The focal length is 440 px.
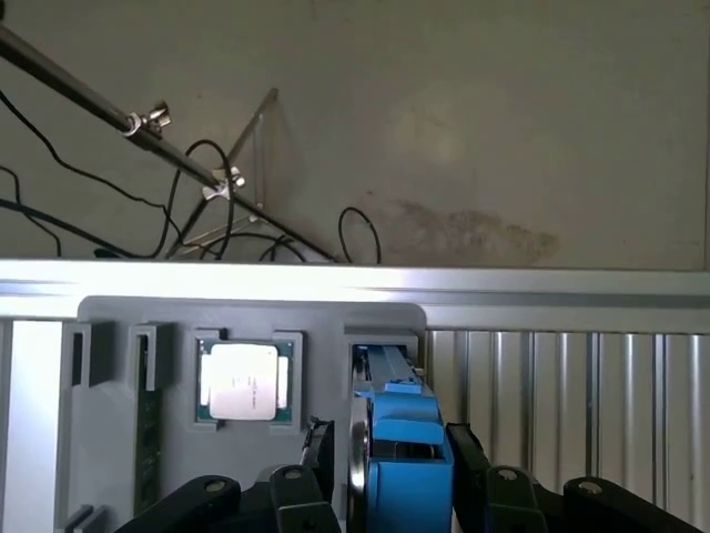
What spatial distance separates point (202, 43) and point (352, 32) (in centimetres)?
39.3

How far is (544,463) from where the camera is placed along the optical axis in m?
0.26

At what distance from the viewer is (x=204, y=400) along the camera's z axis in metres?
0.25

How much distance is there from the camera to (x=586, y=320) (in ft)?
0.87

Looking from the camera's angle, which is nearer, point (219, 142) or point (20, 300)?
point (20, 300)

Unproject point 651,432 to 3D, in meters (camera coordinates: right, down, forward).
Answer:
(0.181, 0.098, 0.263)

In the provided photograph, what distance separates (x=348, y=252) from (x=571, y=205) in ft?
1.92

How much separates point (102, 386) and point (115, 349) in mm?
24

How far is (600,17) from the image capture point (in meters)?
1.14

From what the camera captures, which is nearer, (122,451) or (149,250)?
(122,451)

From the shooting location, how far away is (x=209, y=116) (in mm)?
1118

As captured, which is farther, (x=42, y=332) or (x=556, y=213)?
(x=556, y=213)

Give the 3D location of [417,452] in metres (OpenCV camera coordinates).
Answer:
(0.017, 0.047, 0.113)

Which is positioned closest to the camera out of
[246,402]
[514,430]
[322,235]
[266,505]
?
[266,505]

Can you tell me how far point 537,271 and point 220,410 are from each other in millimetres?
203

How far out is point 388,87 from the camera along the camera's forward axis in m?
1.13

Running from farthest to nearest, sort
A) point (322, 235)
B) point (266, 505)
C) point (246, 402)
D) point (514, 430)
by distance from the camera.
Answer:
point (322, 235)
point (514, 430)
point (246, 402)
point (266, 505)

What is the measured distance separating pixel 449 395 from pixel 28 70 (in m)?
0.37

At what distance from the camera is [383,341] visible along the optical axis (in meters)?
0.22

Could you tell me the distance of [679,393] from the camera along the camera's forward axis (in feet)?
0.87

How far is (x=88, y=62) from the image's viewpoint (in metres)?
1.14

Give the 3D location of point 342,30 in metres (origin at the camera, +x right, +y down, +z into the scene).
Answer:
(-0.031, -0.632, 1.136)

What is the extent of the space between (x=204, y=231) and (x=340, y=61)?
56.1cm
